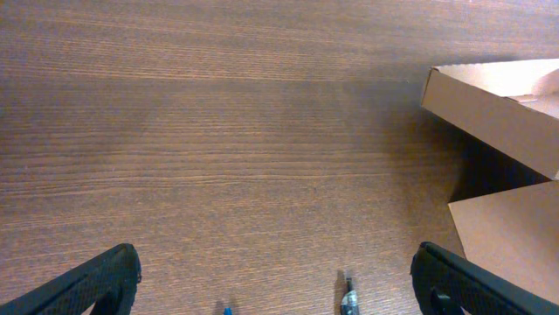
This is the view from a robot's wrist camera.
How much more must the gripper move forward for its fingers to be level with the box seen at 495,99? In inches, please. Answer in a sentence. The forward distance from the fingertips along the tool axis to the box seen at 495,99 is 5.6 inches.
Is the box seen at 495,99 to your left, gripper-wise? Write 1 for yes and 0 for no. 0
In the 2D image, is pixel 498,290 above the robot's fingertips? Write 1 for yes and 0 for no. 0.
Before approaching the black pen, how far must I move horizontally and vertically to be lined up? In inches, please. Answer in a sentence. Aligning the claw with the black pen in the gripper frame takes 2.3 inches right and 5.2 inches down.
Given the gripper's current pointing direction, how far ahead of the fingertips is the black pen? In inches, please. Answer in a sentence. Along the gripper's pointing direction, the black pen lies ahead of the fingertips by 3.5 inches.
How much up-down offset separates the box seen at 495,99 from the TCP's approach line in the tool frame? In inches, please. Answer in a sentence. In the gripper frame, the vertical correction needed to align with the box seen at 495,99 is 0.7 inches up.
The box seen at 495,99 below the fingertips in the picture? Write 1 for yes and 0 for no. 0.
